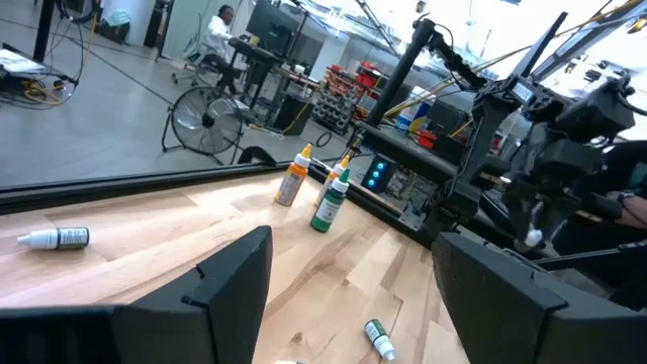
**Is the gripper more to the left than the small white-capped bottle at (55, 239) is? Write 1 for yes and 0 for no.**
0

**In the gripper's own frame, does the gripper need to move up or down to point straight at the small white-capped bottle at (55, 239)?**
down

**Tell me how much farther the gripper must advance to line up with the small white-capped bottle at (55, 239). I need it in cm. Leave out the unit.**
17

